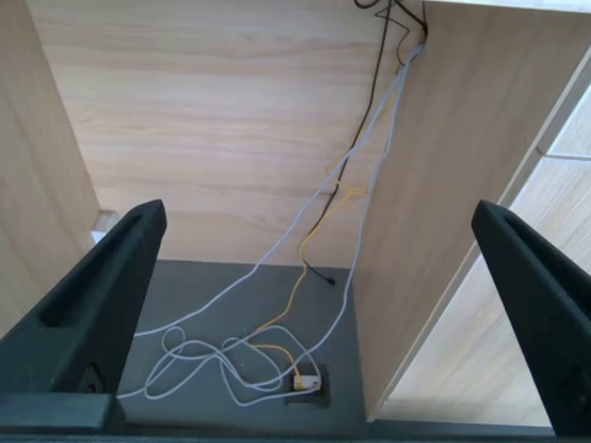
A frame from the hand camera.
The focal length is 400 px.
**Question:** I want to know how far the point at <222, 138> is from the camera. In centimetres, please. Leave out the unit.
**Answer:** 90.0

**Question:** Need depth of the point at <325, 153> from the camera. In centimetres, please. Leave out the unit.
**Answer:** 91.9

**Question:** Could you figure out which of the point at <329, 404> and the point at <421, 85> is farther away?
**Answer:** point at <329, 404>

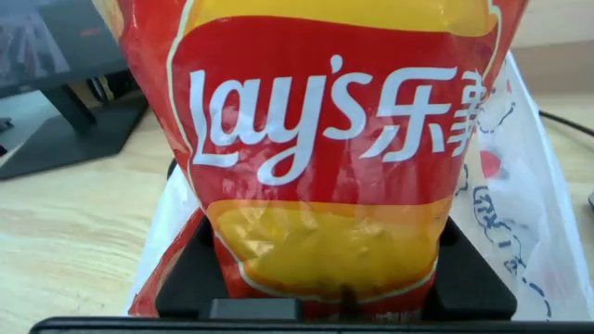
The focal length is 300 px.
**Question:** I want to know how far the shopping bag at <533, 213> is from the camera. In centimetres, please. Leave out the unit.
**Answer:** 17.4

**Question:** Need depth of the point at <245, 301> from the camera. In centimetres, please. Leave out the unit.
**Answer:** 6.4

**Question:** Could you figure out which of the point at <122, 196> and the point at <469, 204> is farther away?
**Answer:** point at <122, 196>

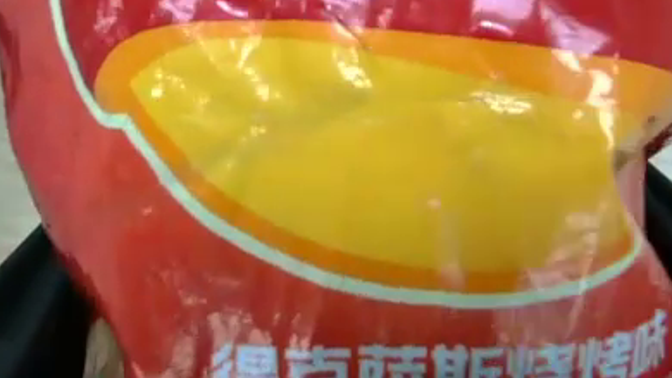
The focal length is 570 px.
**Question:** I want to know how far the point at <478, 47> is from the camera. In centimetres, please. Leave out the unit.
**Answer:** 5.8

**Question:** Need depth of the point at <14, 202> from the camera. In centimetres, please. Leave out the unit.
**Answer:** 14.0

